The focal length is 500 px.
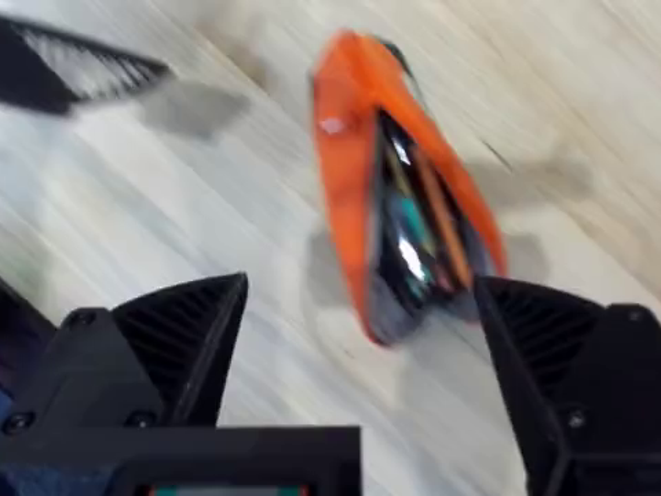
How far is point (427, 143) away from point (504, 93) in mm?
116

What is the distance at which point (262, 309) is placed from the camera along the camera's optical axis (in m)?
0.451

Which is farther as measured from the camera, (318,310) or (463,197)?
(318,310)

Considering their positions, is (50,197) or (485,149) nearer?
(485,149)

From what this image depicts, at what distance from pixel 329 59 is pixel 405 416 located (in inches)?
12.02

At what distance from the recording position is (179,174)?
443mm

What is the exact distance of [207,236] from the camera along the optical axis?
44.8 centimetres

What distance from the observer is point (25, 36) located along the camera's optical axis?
241 millimetres

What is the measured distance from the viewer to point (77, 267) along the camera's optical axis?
1.538 ft

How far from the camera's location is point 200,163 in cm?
43.9

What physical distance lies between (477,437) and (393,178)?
242 millimetres

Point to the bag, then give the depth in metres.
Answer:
[350, 153], 0.344 metres

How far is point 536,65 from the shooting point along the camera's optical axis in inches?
15.47

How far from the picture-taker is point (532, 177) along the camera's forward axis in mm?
405

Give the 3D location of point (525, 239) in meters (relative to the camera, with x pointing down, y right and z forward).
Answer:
(-0.007, 0.162, 0.413)

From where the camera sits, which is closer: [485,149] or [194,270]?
[485,149]

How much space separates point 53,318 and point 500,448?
42.3cm

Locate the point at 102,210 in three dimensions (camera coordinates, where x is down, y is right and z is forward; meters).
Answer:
(-0.034, -0.202, 0.457)
